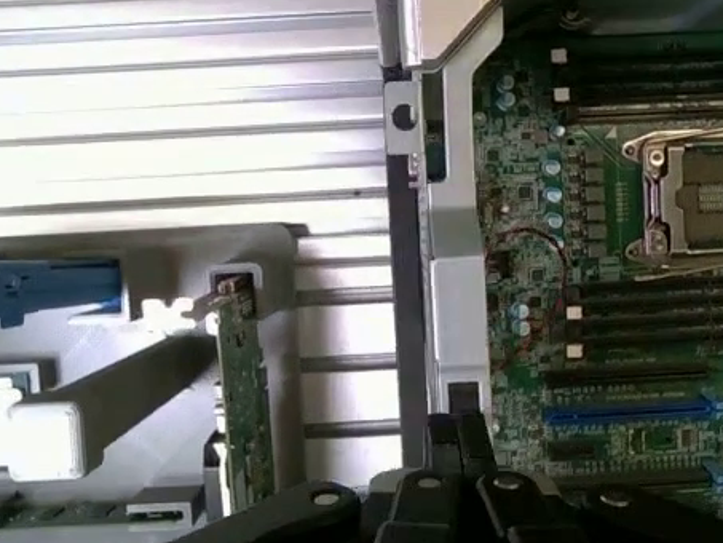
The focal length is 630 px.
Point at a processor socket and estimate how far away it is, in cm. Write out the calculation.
Location: (715, 182)
Endpoints: (711, 128), (716, 262)
Apparent span = sqrt((716 - 711)^2 + (262 - 128)^2) = 134 px
True span ≈ 7.4 cm
Depth = focal length * true span / apparent span = 630 * 7.4 / 134 = 34.8 cm
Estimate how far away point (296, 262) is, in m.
0.366
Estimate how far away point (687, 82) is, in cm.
34.3
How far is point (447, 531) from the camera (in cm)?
9.1
